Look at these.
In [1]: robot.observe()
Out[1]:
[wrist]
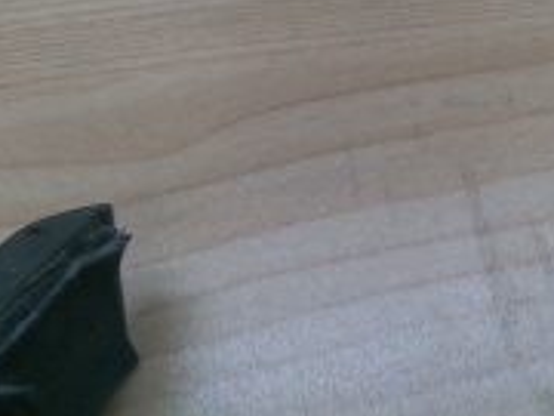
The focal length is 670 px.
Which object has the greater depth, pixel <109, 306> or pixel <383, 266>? pixel <383, 266>
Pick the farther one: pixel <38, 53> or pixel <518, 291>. pixel <38, 53>
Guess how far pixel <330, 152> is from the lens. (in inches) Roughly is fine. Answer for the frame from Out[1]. 5
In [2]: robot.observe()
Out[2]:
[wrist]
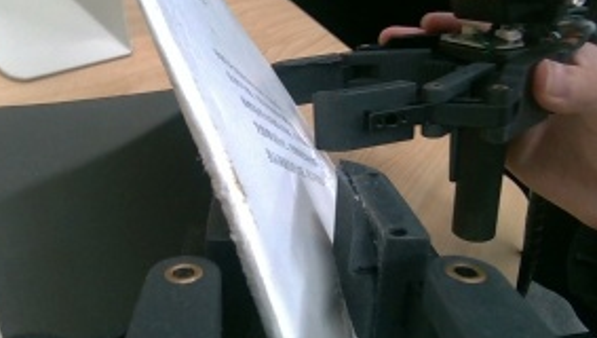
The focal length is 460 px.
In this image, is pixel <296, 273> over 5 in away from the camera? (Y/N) N
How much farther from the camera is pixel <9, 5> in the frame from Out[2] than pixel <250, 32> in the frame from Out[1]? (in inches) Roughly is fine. 5
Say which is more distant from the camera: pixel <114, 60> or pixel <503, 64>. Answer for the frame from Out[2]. pixel <114, 60>
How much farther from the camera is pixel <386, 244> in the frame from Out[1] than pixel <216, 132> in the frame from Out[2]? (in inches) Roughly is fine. 1
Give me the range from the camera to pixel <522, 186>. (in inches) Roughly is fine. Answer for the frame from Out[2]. 19
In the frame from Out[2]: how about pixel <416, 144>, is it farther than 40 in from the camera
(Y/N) N
